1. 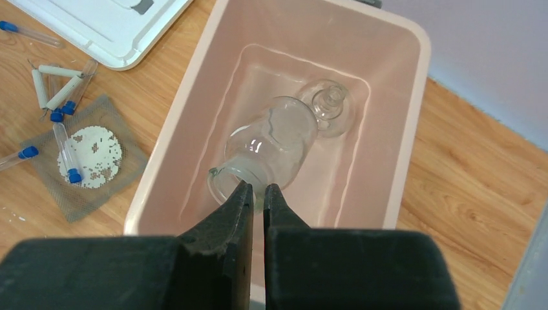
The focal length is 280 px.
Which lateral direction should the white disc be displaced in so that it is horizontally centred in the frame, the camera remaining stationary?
Right.
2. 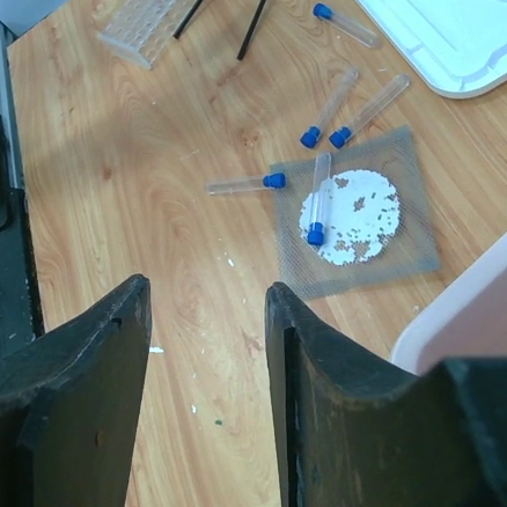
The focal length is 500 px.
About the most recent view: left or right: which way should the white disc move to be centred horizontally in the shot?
Left.
